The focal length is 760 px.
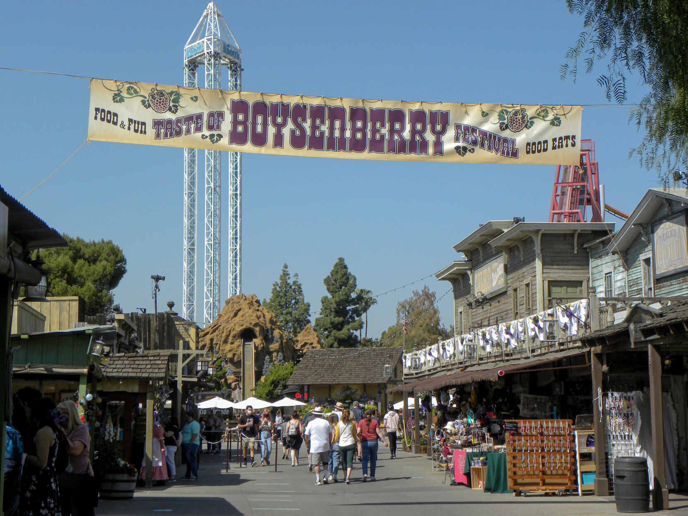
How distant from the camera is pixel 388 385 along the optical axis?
57656 millimetres

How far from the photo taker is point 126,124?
11094 mm

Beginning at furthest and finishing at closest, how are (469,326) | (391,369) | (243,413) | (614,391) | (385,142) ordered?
1. (243,413)
2. (391,369)
3. (469,326)
4. (614,391)
5. (385,142)

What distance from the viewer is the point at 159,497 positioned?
1510cm

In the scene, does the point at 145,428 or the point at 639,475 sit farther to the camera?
the point at 145,428

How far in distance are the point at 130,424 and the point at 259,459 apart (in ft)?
35.2

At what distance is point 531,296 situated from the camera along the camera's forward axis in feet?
85.6

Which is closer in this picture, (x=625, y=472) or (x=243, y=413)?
(x=625, y=472)

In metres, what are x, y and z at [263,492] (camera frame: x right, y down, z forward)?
(-1.66, 4.83, 15.59)

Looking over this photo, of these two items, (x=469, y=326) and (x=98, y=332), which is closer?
(x=98, y=332)

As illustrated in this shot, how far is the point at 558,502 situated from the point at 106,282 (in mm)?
48023

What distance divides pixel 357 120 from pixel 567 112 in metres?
3.40

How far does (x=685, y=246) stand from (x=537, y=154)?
865 cm

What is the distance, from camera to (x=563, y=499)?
1384 cm

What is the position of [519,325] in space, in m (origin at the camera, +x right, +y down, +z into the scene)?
(4.72, 1.82, 20.39)

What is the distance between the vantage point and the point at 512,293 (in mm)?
27891

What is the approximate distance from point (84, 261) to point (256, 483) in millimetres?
41252

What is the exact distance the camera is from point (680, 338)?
11.5 metres

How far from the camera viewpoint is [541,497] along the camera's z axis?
46.9 ft

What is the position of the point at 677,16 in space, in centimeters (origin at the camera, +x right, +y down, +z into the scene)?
(375, -271, 850)

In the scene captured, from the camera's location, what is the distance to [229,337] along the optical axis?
66.6 m

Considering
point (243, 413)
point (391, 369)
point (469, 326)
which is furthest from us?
point (243, 413)

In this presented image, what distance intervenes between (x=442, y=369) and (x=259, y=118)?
60.1ft
